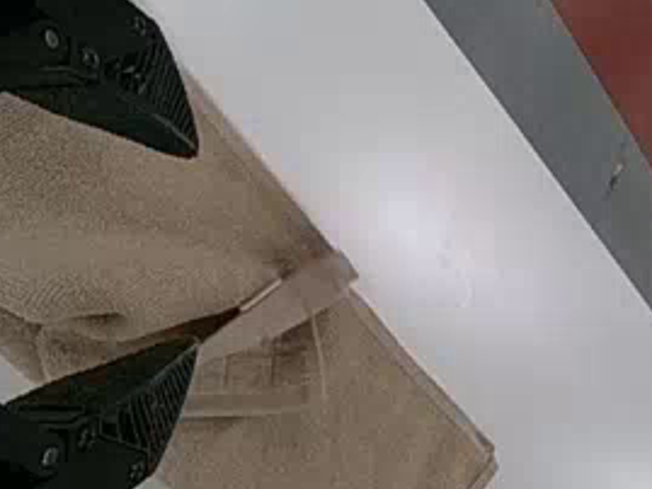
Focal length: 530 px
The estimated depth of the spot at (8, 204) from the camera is 0.275 metres.
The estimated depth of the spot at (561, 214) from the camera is 0.509 metres.
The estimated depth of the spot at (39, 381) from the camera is 0.281 metres.
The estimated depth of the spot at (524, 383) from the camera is 0.453 metres.
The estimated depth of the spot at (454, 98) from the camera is 0.457 metres.
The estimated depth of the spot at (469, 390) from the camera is 0.419 metres.
